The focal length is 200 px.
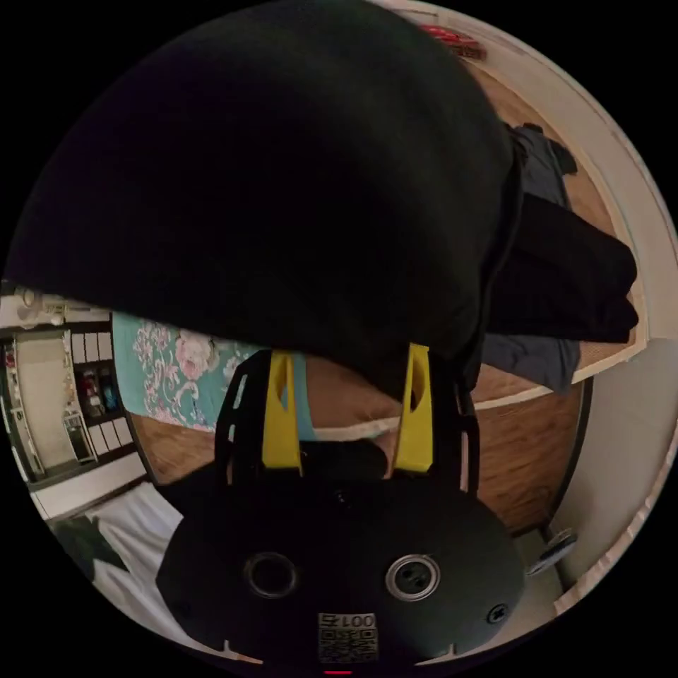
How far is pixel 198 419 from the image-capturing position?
449mm

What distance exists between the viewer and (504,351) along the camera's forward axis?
0.28 meters

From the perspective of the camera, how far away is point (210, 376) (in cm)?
44.4

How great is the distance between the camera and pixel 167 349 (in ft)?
1.61

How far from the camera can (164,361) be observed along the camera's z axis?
492 mm

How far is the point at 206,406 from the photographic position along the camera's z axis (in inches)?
17.50

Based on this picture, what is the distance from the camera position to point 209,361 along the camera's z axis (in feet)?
1.46

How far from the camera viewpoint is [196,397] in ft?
1.49
